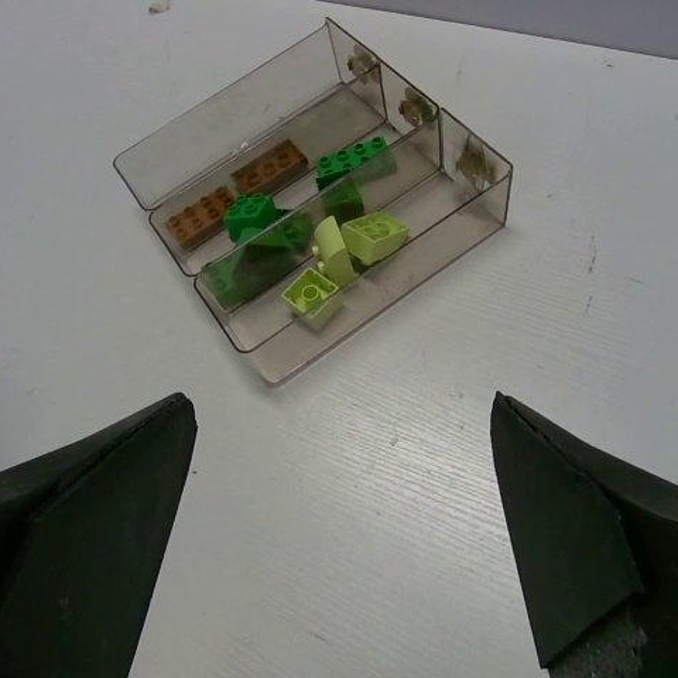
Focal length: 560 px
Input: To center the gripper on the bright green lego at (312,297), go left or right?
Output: Pretty sure it's left.
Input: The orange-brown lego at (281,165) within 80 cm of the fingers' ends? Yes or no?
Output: yes
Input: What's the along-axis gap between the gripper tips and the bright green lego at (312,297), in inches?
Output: Approx. 8.4 in.
